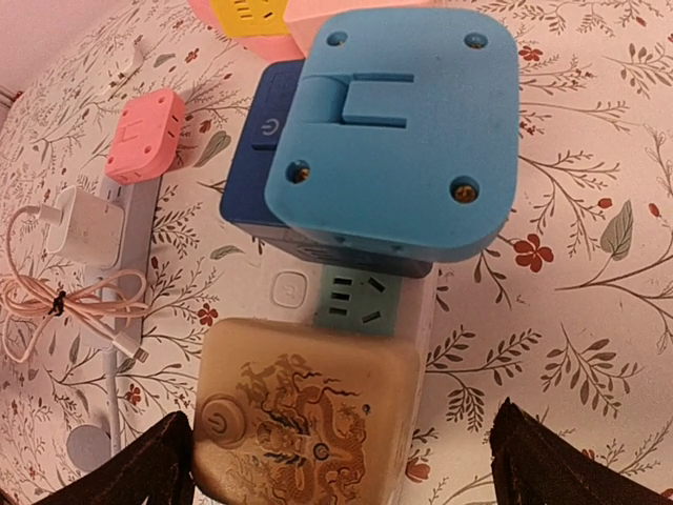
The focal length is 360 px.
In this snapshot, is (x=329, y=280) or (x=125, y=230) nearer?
(x=329, y=280)

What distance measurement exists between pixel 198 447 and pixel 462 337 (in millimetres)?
119

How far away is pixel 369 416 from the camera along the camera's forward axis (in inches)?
2.98

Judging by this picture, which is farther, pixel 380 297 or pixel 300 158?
pixel 380 297

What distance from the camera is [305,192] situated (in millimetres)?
76

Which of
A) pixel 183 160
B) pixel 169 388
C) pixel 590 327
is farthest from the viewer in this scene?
pixel 183 160

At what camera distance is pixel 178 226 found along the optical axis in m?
0.225

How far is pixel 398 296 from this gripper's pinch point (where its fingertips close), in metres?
0.061

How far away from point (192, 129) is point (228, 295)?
13.4 cm

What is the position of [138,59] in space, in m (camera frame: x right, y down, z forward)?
(-0.212, -0.202, 0.301)

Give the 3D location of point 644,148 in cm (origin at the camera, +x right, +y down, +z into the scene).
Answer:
(16.8, -5.6, 14.2)

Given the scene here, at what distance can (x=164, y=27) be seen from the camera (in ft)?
1.041

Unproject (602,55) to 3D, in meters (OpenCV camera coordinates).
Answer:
(0.166, -0.123, 0.160)

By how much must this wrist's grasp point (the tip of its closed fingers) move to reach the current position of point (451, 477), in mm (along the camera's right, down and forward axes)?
(51, 53, 45)

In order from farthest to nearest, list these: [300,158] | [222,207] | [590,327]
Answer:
[590,327], [222,207], [300,158]

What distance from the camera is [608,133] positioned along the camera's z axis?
0.494ft

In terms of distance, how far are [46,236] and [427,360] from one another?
0.385 meters

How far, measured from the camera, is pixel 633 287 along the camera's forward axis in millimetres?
131

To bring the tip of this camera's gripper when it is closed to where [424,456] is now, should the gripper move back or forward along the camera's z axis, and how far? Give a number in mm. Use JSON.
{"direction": "forward", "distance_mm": 52}

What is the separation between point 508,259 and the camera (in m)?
0.156

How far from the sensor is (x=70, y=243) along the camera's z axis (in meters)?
0.167

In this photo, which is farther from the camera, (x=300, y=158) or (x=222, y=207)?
(x=222, y=207)

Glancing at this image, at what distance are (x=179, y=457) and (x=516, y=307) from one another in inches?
5.78

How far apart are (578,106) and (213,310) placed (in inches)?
9.51

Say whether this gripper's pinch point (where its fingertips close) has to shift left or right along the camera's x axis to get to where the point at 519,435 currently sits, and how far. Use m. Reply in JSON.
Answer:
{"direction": "right", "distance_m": 0.046}

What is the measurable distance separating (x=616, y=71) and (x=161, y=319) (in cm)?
33.1

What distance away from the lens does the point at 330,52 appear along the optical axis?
3.29 inches
